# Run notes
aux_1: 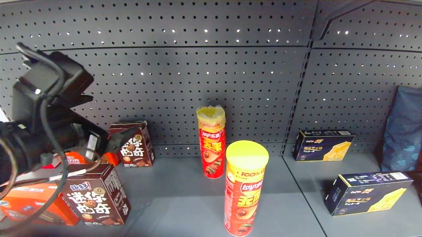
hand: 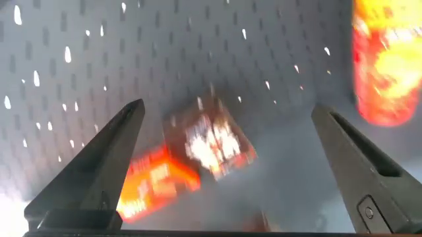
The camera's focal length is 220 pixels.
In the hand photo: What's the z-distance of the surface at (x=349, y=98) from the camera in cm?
34.0 cm
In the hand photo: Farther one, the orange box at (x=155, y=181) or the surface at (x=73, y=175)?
the orange box at (x=155, y=181)
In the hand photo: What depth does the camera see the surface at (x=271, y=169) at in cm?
35.1 cm
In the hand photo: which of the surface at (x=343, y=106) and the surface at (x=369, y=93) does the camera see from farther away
the surface at (x=343, y=106)
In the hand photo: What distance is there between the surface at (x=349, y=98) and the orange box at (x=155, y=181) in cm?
33.8 cm
